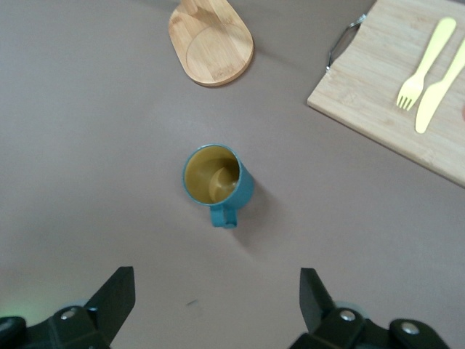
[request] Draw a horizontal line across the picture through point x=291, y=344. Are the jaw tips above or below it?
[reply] Above
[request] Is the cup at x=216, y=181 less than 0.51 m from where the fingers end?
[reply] Yes
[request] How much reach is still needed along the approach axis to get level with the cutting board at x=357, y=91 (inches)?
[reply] About 10.8 in
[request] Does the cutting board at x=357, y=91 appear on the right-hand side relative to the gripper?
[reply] Yes
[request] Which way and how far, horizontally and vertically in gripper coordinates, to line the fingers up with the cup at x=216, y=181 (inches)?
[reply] Left by 0.8 in and up by 1.2 in
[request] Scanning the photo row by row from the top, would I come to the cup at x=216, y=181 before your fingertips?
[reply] Yes
